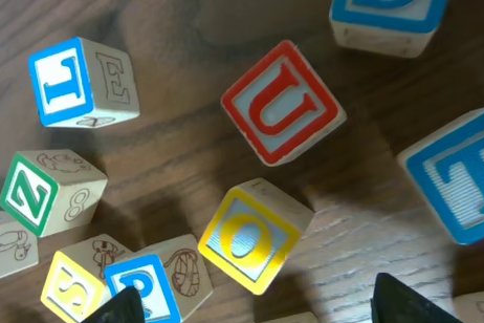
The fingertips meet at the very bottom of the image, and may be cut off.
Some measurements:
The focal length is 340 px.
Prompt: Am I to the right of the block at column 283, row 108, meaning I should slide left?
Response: no

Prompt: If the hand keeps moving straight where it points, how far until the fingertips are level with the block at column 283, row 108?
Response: approximately 3.8 cm

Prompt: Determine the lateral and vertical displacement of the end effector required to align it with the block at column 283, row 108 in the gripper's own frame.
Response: right: 1.1 cm / up: 4.9 cm

